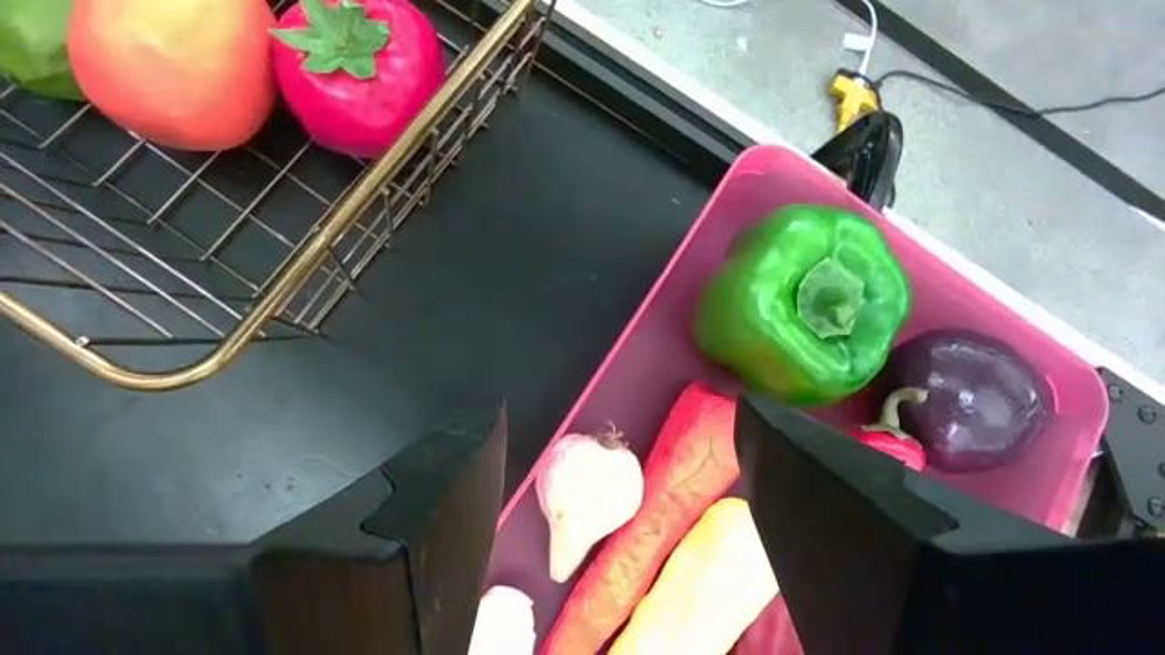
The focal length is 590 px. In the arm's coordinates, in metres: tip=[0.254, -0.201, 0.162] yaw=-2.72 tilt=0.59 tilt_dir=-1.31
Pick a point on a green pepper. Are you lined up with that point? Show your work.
Green pepper: at (803, 310)
Going straight down, the gripper lands at: (570, 442)
Error right in the picture ~ 0.083 m
Error up in the picture ~ 0.047 m
Picture right, in the arm's axes = (cos(yaw), sin(yaw)) = (cos(-2.72), sin(-2.72)) = (-0.912, -0.409)
Picture up, in the arm's axes = (-sin(yaw), cos(yaw)) = (0.409, -0.912)
Move = error right * picture right + error up * picture up = 0.083 * (-0.912, -0.409) + 0.047 * (0.409, -0.912) = (-0.056, -0.077) m
New position = tip + move = (0.254, -0.201) + (-0.056, -0.077) = (0.198, -0.278) m
Length of the move = sqrt((-0.056)**2 + (-0.077)**2) = 0.095 m
Lined up (within 0.02 m)? 0.095 >= 0.02, so no
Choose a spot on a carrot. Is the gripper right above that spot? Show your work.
Carrot: at (688, 470)
Going straight down, the gripper lands at: (570, 442)
Error right in the picture ~ 0.049 m
Error up in the picture ~ -0.011 m
Picture right, in the arm's axes = (cos(yaw), sin(yaw)) = (cos(-2.72), sin(-2.72)) = (-0.912, -0.409)
Picture up, in the arm's axes = (-sin(yaw), cos(yaw)) = (0.409, -0.912)
Move = error right * picture right + error up * picture up = 0.049 * (-0.912, -0.409) + (-0.011) * (0.409, -0.912) = (-0.049, -0.010) m
New position = tip + move = (0.254, -0.201) + (-0.049, -0.010) = (0.205, -0.211) m
Length of the move = sqrt((-0.049)**2 + (-0.010)**2) = 0.050 m
Lined up (within 0.02 m)? 0.050 >= 0.02, so no
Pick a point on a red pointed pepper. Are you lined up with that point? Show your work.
Red pointed pepper: at (880, 430)
Going straight down, the gripper lands at: (570, 442)
Error right in the picture ~ 0.125 m
Error up in the picture ~ 0.005 m
Picture right, in the arm's axes = (cos(yaw), sin(yaw)) = (cos(-2.72), sin(-2.72)) = (-0.912, -0.409)
Picture up, in the arm's axes = (-sin(yaw), cos(yaw)) = (0.409, -0.912)
Move = error right * picture right + error up * picture up = 0.125 * (-0.912, -0.409) + 0.005 * (0.409, -0.912) = (-0.112, -0.056) m
New position = tip + move = (0.254, -0.201) + (-0.112, -0.056) = (0.142, -0.257) m
Length of the move = sqrt((-0.112)**2 + (-0.056)**2) = 0.125 m
Lined up (within 0.02 m)? 0.125 >= 0.02, so no
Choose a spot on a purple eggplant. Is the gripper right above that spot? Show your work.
Purple eggplant: at (980, 417)
Going straight down, the gripper lands at: (570, 442)
Error right in the picture ~ 0.166 m
Error up in the picture ~ 0.010 m
Picture right, in the arm's axes = (cos(yaw), sin(yaw)) = (cos(-2.72), sin(-2.72)) = (-0.912, -0.409)
Picture up, in the arm's axes = (-sin(yaw), cos(yaw)) = (0.409, -0.912)
Move = error right * picture right + error up * picture up = 0.166 * (-0.912, -0.409) + 0.010 * (0.409, -0.912) = (-0.147, -0.077) m
New position = tip + move = (0.254, -0.201) + (-0.147, -0.077) = (0.107, -0.278) m
Length of the move = sqrt((-0.147)**2 + (-0.077)**2) = 0.166 m
Lined up (within 0.02 m)? 0.166 >= 0.02, so no
